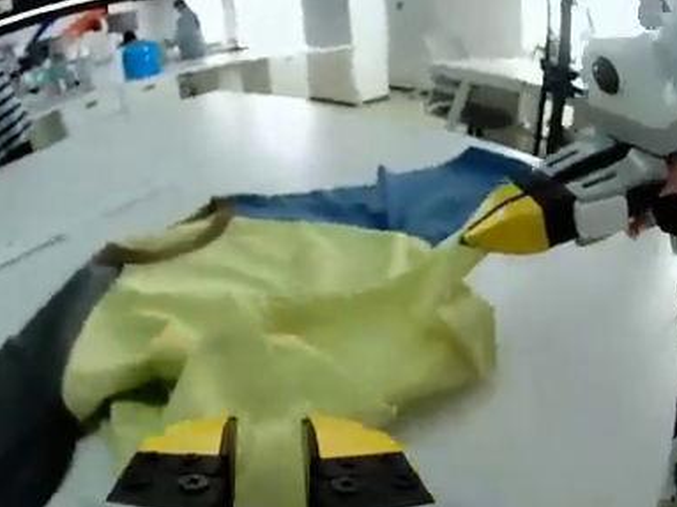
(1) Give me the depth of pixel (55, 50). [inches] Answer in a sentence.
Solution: The distance from the camera to pixel (55, 50) is 157.6 inches.
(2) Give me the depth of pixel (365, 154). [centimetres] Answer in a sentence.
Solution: Pixel (365, 154) lies at roughly 51.0 centimetres from the camera.
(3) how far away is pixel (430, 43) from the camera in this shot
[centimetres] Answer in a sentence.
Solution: The distance from the camera to pixel (430, 43) is 221.4 centimetres.
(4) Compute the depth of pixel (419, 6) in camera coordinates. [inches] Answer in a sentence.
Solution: From the lens, pixel (419, 6) is about 148.4 inches away.
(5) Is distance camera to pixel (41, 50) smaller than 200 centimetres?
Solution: Nope
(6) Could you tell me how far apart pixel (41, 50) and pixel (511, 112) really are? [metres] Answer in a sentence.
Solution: The 3D distance between pixel (41, 50) and pixel (511, 112) comes to 6.426 metres.
